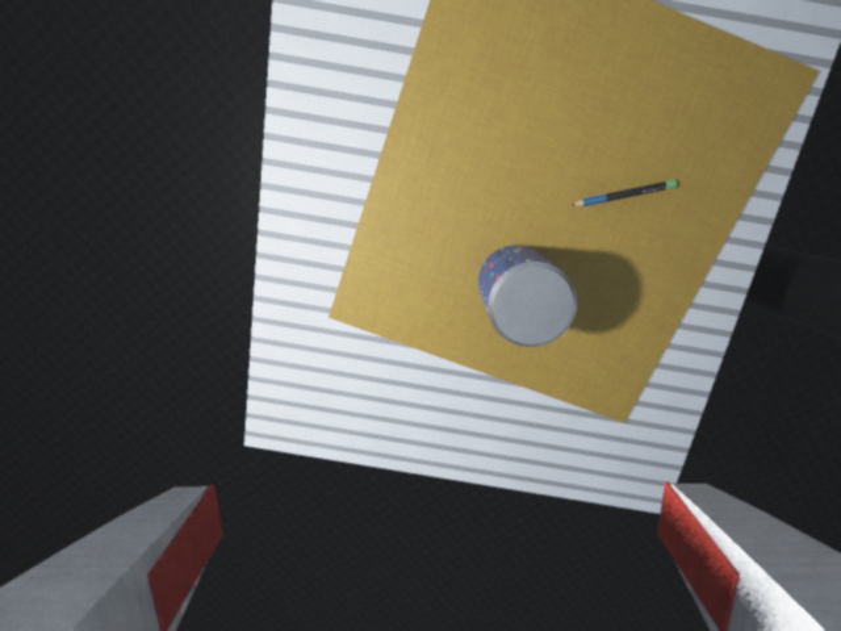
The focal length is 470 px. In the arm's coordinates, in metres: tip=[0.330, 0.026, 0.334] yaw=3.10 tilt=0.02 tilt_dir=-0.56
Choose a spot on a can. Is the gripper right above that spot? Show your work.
Can: at (526, 296)
Going straight down, the gripper lands at: (438, 250)
Gap right in the image ≈ 0.072 m
Gap up in the image ≈ -0.023 m
Image right, in the arm's axes = (cos(yaw), sin(yaw)) = (cos(3.10), sin(3.10)) = (-0.999, 0.042)
Image up, in the arm's axes = (-sin(yaw), cos(yaw)) = (-0.042, -0.999)
Move = gap right · image right + gap up · image up = 0.072 · (-0.999, 0.042) + (-0.023) · (-0.042, -0.999) = (-0.071, 0.026) m
New position = tip + move = (0.330, 0.026) + (-0.071, 0.026) = (0.259, 0.052) m
Distance to move = √((-0.071)² + 0.026²) = 0.076 m
Lined up (within 0.02 m)? 0.076 ≥ 0.02, so no
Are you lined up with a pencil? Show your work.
Pencil: at (626, 193)
Going straight down, the gripper lands at: (438, 250)
Gap right in the image ≈ 0.184 m
Gap up in the image ≈ 0.055 m
Image right, in the arm's axes = (cos(yaw), sin(yaw)) = (cos(3.10), sin(3.10)) = (-0.999, 0.042)
Image up, in the arm's axes = (-sin(yaw), cos(yaw)) = (-0.042, -0.999)
Move = gap right · image right + gap up · image up = 0.184 · (-0.999, 0.042) + 0.055 · (-0.042, -0.999) = (-0.186, -0.047) m
New position = tip + move = (0.330, 0.026) + (-0.186, -0.047) = (0.144, -0.021) m
Distance to move = √((-0.186)² + (-0.047)²) = 0.192 m
Lined up (within 0.02 m)? 0.192 ≥ 0.02, so no
